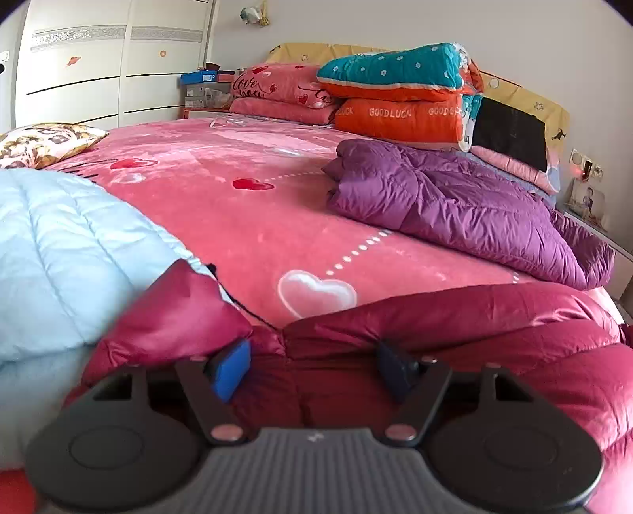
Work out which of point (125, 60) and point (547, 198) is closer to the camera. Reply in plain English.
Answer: Between point (125, 60) and point (547, 198), the one more in the foreground is point (547, 198).
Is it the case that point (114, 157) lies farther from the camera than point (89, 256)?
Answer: Yes
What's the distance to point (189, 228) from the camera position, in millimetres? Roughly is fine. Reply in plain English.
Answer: From the lens, point (189, 228) is about 245 millimetres away.
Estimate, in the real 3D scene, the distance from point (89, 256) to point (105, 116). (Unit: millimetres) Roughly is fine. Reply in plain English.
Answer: The distance from point (89, 256) to point (105, 116) is 2157 millimetres.
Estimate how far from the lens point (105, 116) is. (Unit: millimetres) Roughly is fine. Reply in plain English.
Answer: From where the picture was taken, point (105, 116) is about 1429 millimetres away.
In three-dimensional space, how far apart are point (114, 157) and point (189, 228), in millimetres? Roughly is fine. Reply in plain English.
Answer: Measured point to point, point (114, 157) and point (189, 228) are 391 millimetres apart.
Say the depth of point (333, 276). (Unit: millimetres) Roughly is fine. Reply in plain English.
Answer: The distance from the camera to point (333, 276) comes out to 222 millimetres.
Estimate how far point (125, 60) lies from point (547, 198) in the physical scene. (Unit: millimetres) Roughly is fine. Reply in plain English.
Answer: The real-world distance between point (547, 198) and point (125, 60) is approximately 2599 millimetres.
